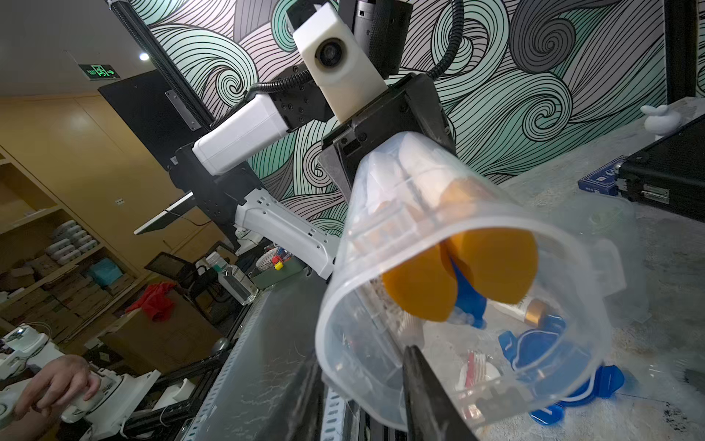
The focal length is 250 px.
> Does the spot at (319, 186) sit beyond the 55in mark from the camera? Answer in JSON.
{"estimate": false}
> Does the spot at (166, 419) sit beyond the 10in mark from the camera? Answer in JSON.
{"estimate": true}
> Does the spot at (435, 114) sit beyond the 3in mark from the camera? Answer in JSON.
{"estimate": true}
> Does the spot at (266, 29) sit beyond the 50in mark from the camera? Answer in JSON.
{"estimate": false}
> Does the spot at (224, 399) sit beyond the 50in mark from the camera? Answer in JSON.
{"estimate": false}
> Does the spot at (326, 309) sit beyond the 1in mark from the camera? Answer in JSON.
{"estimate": true}
